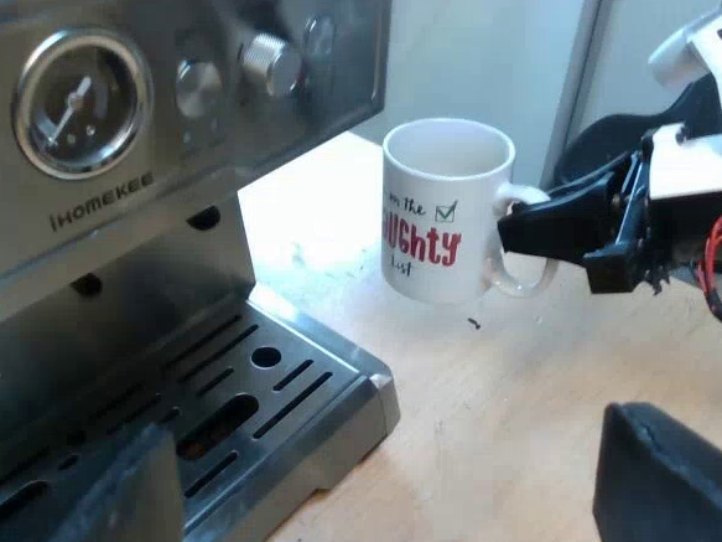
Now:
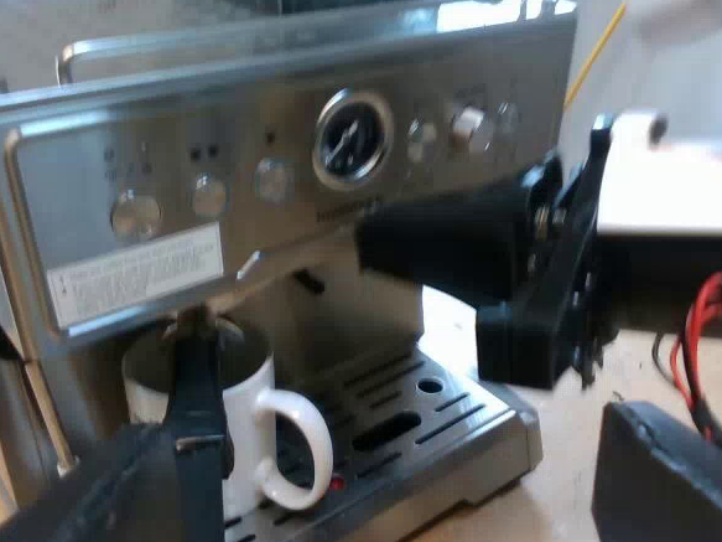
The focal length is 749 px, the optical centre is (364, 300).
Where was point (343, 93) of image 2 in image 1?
[56, 37]
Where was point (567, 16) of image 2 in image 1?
out of view
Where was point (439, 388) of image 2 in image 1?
[276, 359]
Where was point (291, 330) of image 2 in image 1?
[77, 320]
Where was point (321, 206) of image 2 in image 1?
[53, 207]
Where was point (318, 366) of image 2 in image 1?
[124, 352]
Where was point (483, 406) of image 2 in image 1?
[329, 375]
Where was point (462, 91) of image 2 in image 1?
[248, 9]
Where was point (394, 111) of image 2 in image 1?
[146, 51]
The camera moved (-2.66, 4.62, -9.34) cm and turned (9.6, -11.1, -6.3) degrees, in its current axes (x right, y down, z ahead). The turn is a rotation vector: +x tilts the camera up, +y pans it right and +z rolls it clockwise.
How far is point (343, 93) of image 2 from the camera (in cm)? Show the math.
In image 1: (56, 37)
Lens distortion: small
With the camera's turn undone = (56, 37) rotated by (-9.6, 11.1, 6.3) degrees = (245, 160)
Shift in x = 245 − 343 = -98 px
Pixels from centre = 245 − 364 = -119 px
Depth = (focal length × move right − pixels from centre × move ahead) ÷ shift = (749 × (-2.66) − (-119) × (-9.34)) ÷ (-98) = (-1992.34 − 1111.46) ÷ (-98) = -3103.8 ÷ (-98) = 31.7 cm
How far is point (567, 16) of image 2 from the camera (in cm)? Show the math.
In image 1: out of view, so can't triangulate
Depth by eye ≈ 39.1 cm
